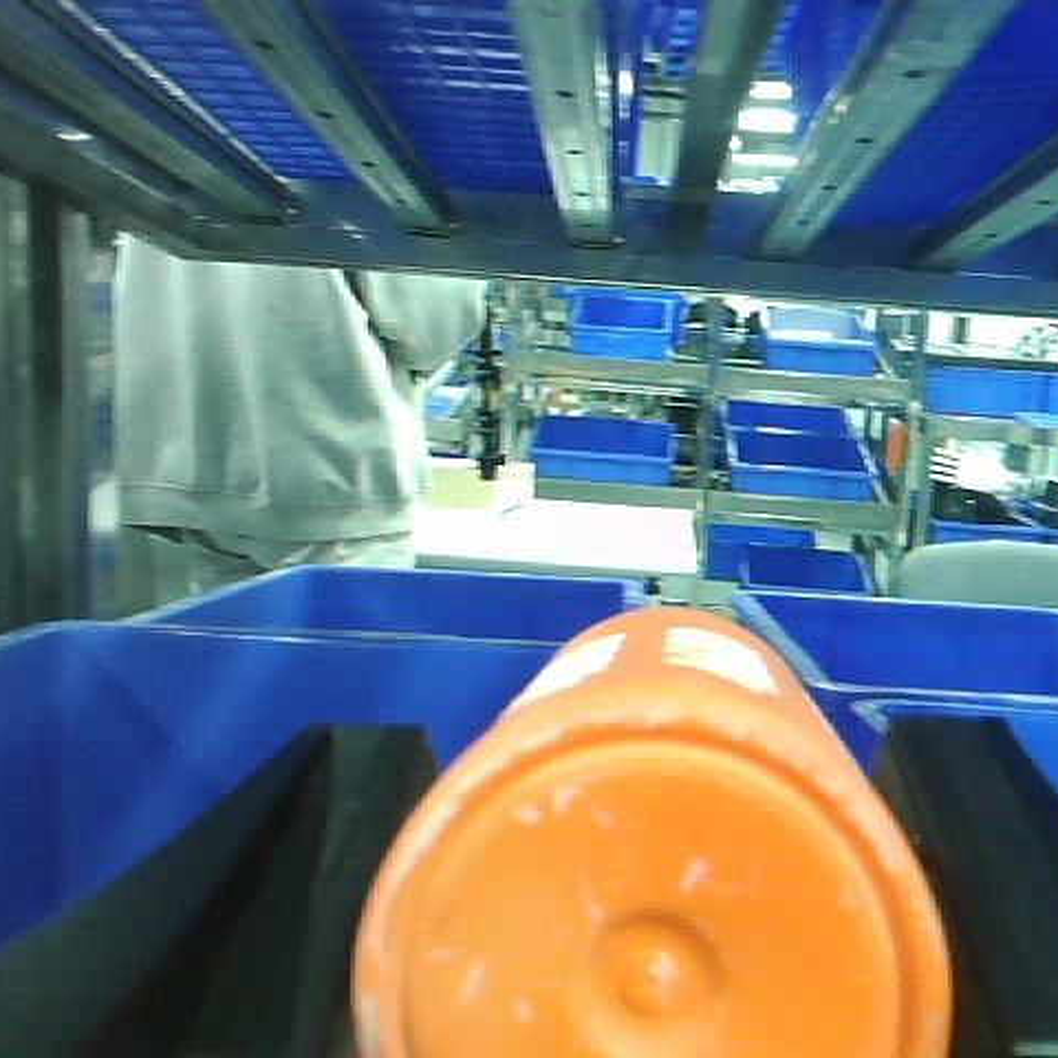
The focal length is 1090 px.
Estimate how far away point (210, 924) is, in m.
0.087
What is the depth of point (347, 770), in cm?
11.8
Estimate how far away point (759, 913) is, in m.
0.091
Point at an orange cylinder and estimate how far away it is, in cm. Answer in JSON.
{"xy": [651, 880], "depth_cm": 9.2}
